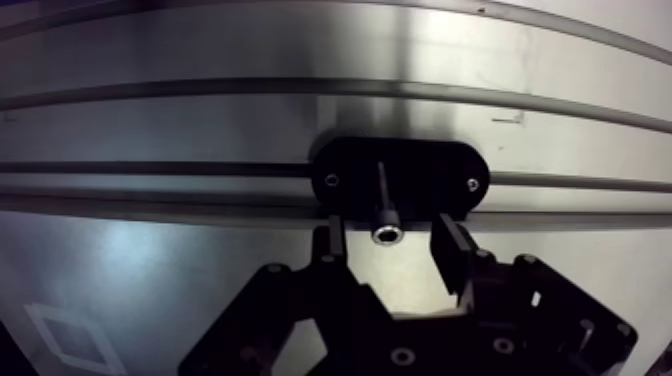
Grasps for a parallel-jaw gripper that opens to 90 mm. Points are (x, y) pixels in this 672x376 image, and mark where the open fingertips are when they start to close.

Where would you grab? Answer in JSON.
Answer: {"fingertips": [[345, 197], [409, 205]]}

